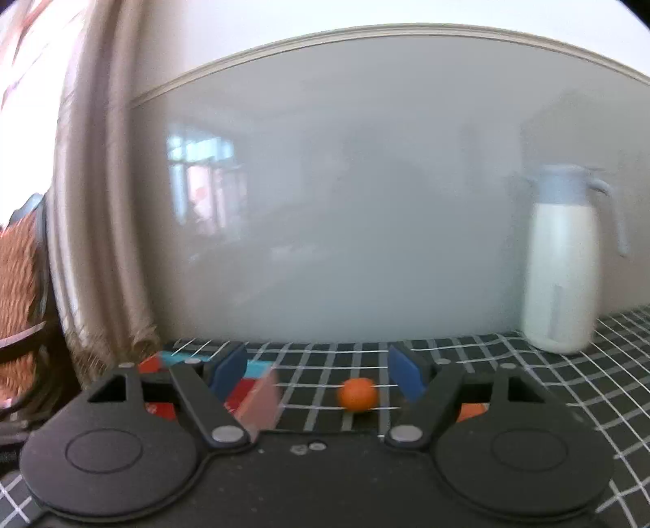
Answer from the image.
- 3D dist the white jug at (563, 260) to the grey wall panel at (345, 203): 13 in
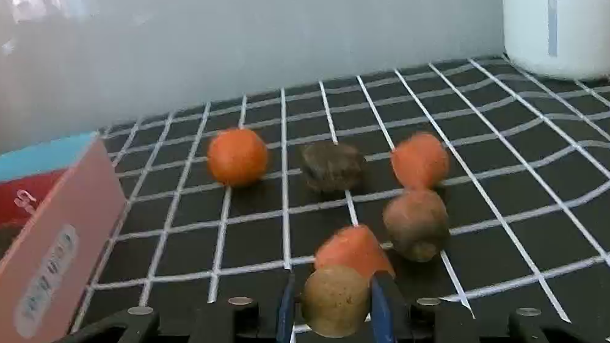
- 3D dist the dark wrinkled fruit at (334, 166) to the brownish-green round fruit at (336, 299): 6 in
